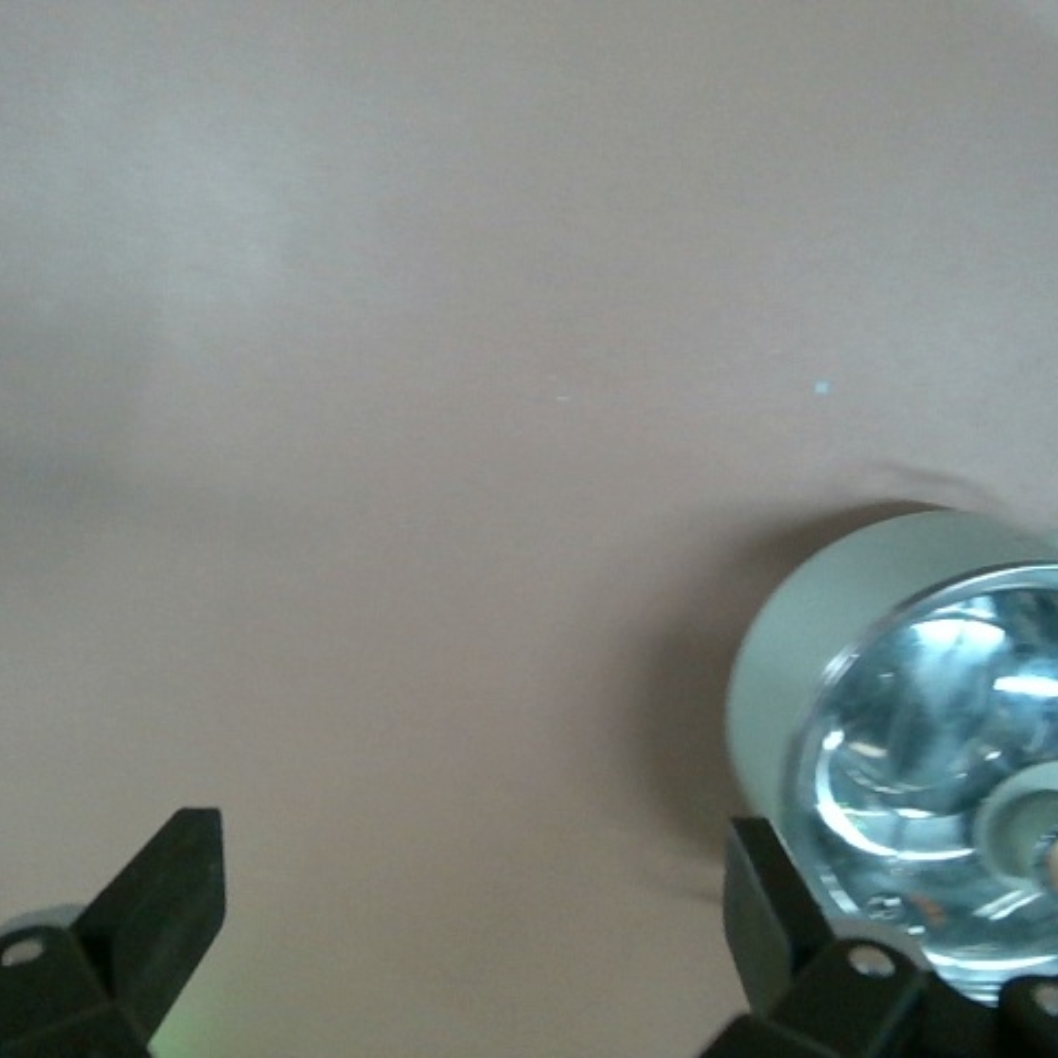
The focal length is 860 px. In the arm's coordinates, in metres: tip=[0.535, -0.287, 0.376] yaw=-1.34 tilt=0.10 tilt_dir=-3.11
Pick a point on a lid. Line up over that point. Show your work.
Lid: pixel (1003, 794)
Where the gripper would land: (524, 526)
Offset right in the picture ≈ 0.223 m
Offset up in the picture ≈ -0.100 m
Picture right, in the arm's axes = (cos(yaw), sin(yaw)) = (cos(-1.34), sin(-1.34)) = (0.229, -0.973)
Picture up, in the arm's axes = (-sin(yaw), cos(yaw)) = (0.973, 0.229)
Move = offset right × picture right + offset up × picture up = 0.223 × (0.229, -0.973) + (-0.100) × (0.973, 0.229) = (-0.046, -0.240) m
New position = tip + move = (0.535, -0.287) + (-0.046, -0.240) = (0.489, -0.527) m
Distance to move = √((-0.046)² + (-0.240)²) = 0.244 m
Lined up to begin with (within 0.02 m)? 0.244 ≥ 0.02, so no
